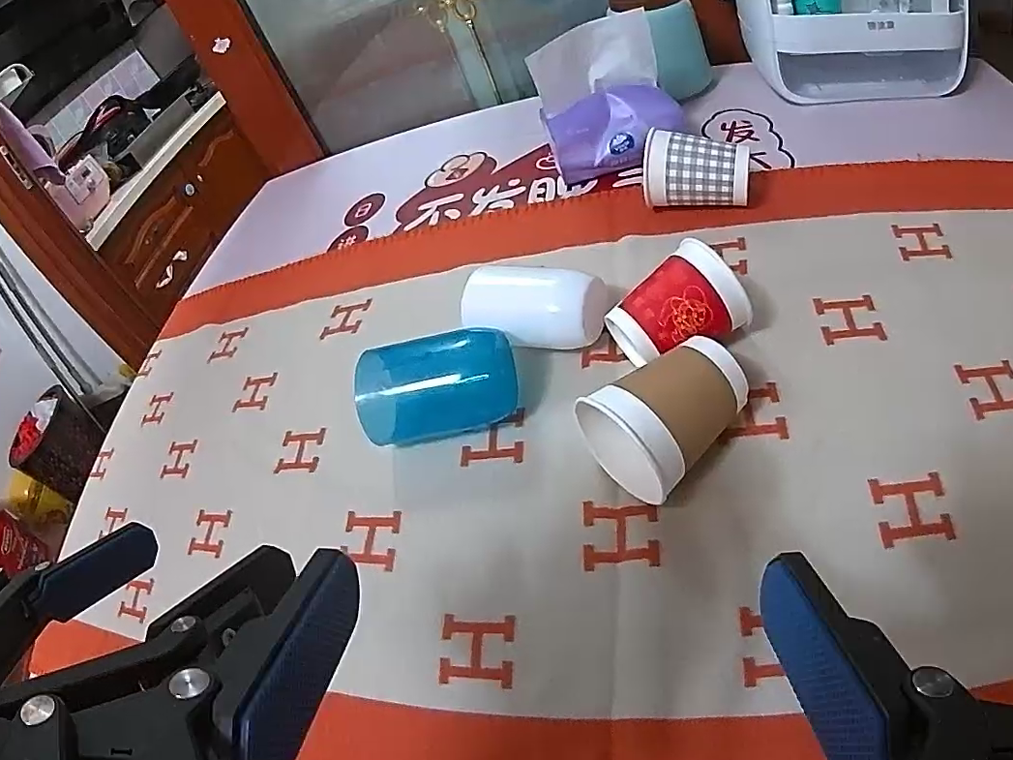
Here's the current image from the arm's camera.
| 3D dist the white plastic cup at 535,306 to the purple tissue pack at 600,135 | 25.6 centimetres |
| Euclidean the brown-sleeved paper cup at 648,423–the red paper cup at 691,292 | 10.6 centimetres |
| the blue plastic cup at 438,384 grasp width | 7.3 centimetres |
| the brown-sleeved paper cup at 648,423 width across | 6.3 centimetres |
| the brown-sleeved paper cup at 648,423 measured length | 10.5 centimetres |
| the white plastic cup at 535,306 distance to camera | 41.6 centimetres |
